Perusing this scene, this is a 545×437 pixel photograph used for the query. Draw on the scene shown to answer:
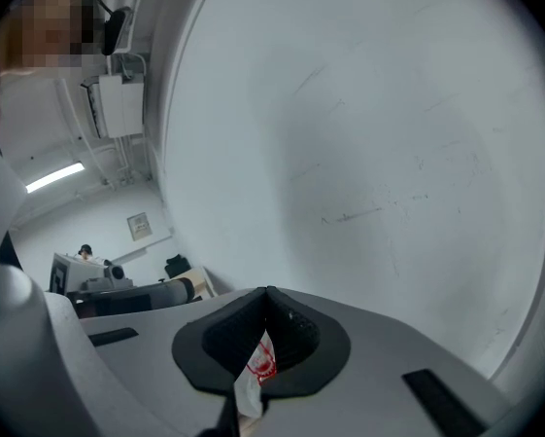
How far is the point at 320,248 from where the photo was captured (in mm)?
370

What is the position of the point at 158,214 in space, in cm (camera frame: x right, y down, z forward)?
(-210.4, -6.2, 229.6)

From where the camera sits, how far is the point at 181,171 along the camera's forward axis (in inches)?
38.51

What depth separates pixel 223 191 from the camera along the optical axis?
0.611 m

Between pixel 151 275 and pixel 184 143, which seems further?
pixel 151 275

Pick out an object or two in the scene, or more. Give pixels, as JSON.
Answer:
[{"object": "red-printed white strip", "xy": [256, 362]}]

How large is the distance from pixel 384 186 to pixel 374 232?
9.2 centimetres

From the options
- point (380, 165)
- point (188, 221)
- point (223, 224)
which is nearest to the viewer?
point (380, 165)

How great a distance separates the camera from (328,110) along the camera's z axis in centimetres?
23.7

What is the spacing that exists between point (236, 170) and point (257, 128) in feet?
0.582

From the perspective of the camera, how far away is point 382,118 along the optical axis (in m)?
0.183

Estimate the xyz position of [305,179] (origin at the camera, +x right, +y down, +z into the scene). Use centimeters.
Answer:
(7.8, -9.1, 33.4)

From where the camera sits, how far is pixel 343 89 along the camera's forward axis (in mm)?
201

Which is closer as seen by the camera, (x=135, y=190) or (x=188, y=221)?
(x=188, y=221)

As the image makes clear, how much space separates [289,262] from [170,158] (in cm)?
135.1

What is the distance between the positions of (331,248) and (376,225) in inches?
4.82

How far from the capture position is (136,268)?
190.1 centimetres

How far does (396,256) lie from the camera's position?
0.240 m
